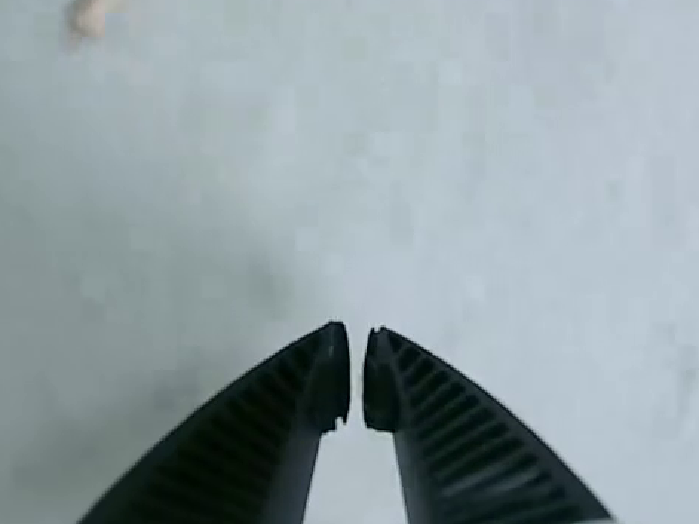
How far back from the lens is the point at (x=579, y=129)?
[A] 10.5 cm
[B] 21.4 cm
[B]
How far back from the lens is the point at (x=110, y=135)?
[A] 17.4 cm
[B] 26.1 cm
[A]
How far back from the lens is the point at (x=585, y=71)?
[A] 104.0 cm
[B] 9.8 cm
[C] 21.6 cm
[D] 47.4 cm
[C]
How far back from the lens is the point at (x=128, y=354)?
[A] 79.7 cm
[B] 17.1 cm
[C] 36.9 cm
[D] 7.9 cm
[B]
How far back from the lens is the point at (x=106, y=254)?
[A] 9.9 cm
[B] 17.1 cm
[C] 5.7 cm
[B]
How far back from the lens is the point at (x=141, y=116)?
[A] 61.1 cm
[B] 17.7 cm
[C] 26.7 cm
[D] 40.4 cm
[B]
